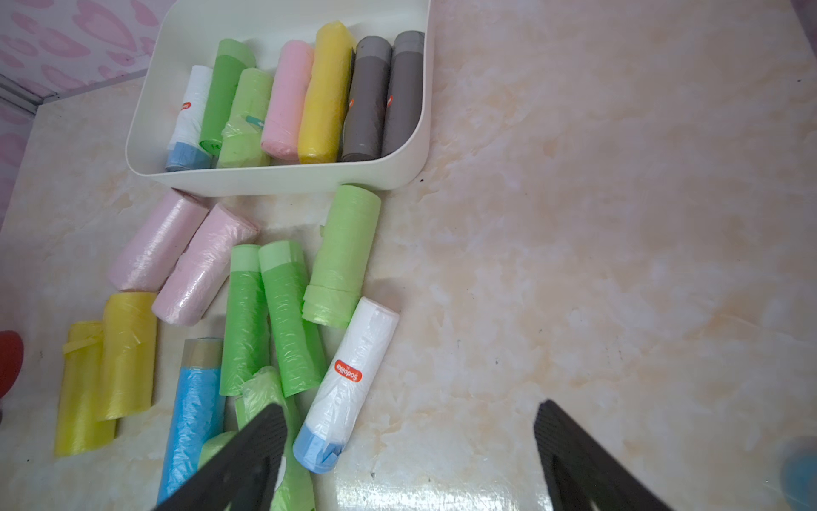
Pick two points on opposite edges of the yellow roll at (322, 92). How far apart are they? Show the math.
Physical size ≈ 4.5 cm
Edge pixels: (307, 89), (347, 97)
Size in the image = √((347 - 307)² + (97 - 89)²) = 41 px
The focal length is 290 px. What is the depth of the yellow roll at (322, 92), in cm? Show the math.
Distance from the camera = focal length · physical size / size in the image = 290 · 4.5 / 41 = 31.8 cm
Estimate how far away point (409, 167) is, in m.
0.295
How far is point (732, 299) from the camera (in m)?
0.246
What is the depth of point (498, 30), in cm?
35.3
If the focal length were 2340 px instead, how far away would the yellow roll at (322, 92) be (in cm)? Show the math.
Distance from the camera = focal length · physical size / size in the image = 2340 · 4.5 / 41 = 256.8 cm
